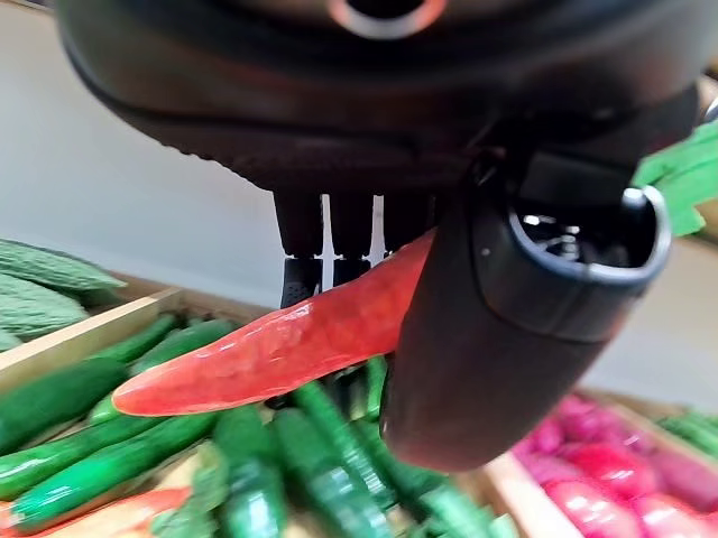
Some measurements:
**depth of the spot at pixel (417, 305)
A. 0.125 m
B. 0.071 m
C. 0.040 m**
B.

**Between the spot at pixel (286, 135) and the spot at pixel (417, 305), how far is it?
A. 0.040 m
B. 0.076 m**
A.

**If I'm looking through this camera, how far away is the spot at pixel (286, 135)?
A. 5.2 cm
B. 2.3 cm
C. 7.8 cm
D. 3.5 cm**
A.

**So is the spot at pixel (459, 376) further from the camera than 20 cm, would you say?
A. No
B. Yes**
A.

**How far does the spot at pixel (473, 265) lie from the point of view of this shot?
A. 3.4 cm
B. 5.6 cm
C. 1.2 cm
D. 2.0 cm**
B.

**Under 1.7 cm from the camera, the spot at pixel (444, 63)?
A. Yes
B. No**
B.

